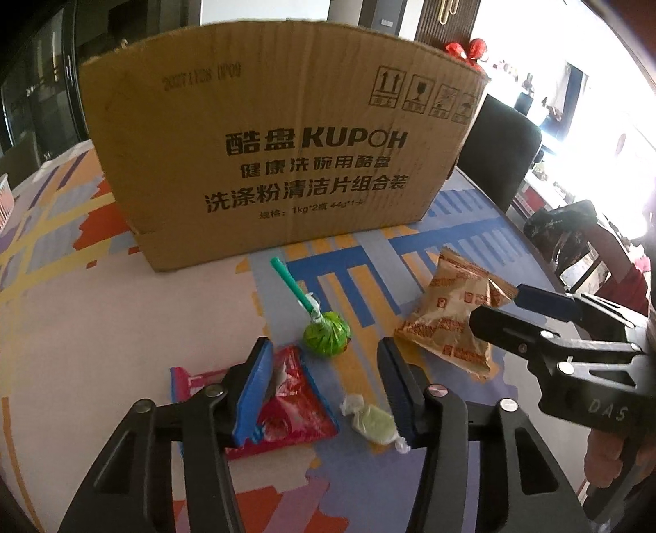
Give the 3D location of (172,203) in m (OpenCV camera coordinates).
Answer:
(-0.082, -0.041, 0.114)

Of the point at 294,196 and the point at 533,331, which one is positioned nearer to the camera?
the point at 533,331

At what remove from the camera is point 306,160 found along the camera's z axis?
4.92 inches

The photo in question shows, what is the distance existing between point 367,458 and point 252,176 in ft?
0.54

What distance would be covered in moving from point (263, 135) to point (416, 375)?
0.12 meters

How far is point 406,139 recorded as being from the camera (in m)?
0.13

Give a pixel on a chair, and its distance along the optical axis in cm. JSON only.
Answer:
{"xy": [502, 150], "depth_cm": 46.3}

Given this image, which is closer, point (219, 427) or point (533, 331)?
point (219, 427)

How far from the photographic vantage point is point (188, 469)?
1.64 inches

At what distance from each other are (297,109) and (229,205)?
6.5 cm

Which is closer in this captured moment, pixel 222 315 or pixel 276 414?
pixel 276 414

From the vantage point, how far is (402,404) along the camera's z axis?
0.08 meters

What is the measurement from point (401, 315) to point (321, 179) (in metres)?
0.10

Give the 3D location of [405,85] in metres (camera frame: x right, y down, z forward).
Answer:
(0.042, -0.101, 0.097)

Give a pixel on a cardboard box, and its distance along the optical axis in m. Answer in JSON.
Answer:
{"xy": [283, 156], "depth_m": 0.118}

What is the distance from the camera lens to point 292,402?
0.11 m

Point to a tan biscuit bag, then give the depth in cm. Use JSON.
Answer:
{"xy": [451, 318], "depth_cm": 13.7}

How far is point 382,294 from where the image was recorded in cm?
17.3

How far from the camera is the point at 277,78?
8.0 centimetres

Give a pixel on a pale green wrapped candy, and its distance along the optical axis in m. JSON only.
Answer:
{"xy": [374, 420], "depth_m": 0.115}

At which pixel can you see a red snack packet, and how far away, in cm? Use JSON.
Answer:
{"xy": [293, 404], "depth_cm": 11.3}

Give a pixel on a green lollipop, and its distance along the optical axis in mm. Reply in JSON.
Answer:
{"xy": [327, 336], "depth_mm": 128}

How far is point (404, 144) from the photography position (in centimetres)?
13.4
